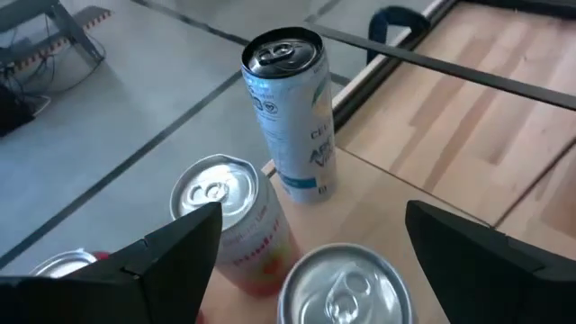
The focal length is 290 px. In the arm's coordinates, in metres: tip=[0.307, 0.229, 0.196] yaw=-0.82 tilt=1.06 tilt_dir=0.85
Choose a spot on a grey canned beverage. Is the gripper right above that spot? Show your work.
Grey canned beverage: at (345, 287)
Where the gripper would land: (325, 253)
Offset right in the picture ≈ 0.008 m
Offset up in the picture ≈ -0.017 m
Picture right, in the arm's axes = (cos(yaw), sin(yaw)) = (cos(-0.82), sin(-0.82)) = (0.682, -0.731)
Picture up, in the arm's axes = (-sin(yaw), cos(yaw)) = (0.731, 0.682)
Move = offset right × picture right + offset up × picture up = 0.008 × (0.682, -0.731) + (-0.017) × (0.731, 0.682) = (-0.007, -0.017) m
Target = tip + move = (0.307, 0.229) + (-0.007, -0.017) = (0.300, 0.212) m
Length of the move = √((-0.007)² + (-0.017)²) = 0.018 m
Lined up (within 0.02 m)? 0.018 < 0.02, so yes
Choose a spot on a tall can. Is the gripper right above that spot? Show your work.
Tall can: at (284, 61)
Where the gripper would land: (325, 253)
Offset right in the picture ≈ -0.013 m
Offset up in the picture ≈ 0.106 m
Picture right, in the arm's axes = (cos(yaw), sin(yaw)) = (cos(-0.82), sin(-0.82)) = (0.682, -0.731)
Picture up, in the arm's axes = (-sin(yaw), cos(yaw)) = (0.731, 0.682)
Move = offset right × picture right + offset up × picture up = -0.013 × (0.682, -0.731) + 0.106 × (0.731, 0.682) = (0.069, 0.082) m
Target = tip + move = (0.307, 0.229) + (0.069, 0.082) = (0.376, 0.311) m
Length of the move = √(0.069² + 0.082²) = 0.107 m
Lined up (within 0.02 m)? 0.107 ≥ 0.02, so no
